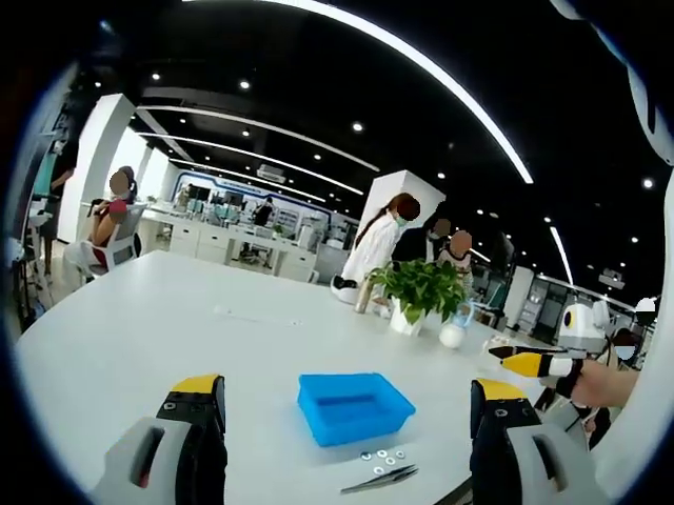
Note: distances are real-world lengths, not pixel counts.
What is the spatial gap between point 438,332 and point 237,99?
3.603m

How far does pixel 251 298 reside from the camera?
0.736 meters

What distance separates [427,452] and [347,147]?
11.912ft

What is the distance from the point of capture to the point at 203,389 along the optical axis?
0.075 meters

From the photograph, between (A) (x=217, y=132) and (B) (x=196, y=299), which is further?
(A) (x=217, y=132)

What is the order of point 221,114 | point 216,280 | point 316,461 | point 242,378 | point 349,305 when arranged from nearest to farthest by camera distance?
point 316,461 < point 242,378 < point 216,280 < point 349,305 < point 221,114

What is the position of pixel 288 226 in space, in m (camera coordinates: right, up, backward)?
(-1.474, 1.080, -4.953)

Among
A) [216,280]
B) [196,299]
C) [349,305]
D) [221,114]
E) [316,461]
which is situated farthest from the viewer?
[221,114]

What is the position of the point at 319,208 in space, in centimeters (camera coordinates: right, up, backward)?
(-76.6, 155.2, -517.5)

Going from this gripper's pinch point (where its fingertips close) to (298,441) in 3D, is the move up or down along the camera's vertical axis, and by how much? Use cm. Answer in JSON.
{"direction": "down", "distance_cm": 18.0}

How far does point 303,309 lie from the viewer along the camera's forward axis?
2.652 ft

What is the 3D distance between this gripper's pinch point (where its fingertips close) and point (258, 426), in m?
0.248

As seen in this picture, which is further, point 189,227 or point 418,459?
point 189,227

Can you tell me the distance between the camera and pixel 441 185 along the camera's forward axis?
3197 mm

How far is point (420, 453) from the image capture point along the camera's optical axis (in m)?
0.260

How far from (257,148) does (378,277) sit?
14.223ft

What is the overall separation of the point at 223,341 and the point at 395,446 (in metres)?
0.405

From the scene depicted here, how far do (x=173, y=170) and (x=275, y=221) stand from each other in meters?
3.396

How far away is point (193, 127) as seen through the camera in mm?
2815

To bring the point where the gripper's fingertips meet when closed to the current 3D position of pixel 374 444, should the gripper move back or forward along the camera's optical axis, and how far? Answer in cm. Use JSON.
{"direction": "forward", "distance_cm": 15.7}

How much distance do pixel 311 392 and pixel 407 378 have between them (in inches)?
11.24

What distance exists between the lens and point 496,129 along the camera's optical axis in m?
1.233

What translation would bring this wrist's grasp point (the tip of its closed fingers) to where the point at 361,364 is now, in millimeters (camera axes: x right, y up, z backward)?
(23, -175, -419)

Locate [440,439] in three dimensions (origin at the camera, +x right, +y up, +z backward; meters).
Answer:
(0.164, -0.305, -0.299)

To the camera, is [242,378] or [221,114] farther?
[221,114]

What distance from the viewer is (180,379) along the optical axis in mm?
254

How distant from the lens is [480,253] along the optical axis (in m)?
4.576
